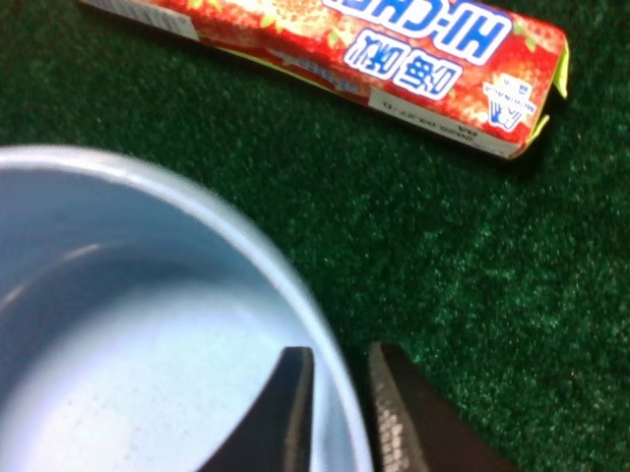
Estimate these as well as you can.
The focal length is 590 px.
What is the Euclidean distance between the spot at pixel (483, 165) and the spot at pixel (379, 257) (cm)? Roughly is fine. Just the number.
4
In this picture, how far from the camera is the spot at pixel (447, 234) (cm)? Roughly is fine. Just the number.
15
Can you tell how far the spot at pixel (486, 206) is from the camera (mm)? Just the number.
154
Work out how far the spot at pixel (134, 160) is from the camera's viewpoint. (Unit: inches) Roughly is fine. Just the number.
6
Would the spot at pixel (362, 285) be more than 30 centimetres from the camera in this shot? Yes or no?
no
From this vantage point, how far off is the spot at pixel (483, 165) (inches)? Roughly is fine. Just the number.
6
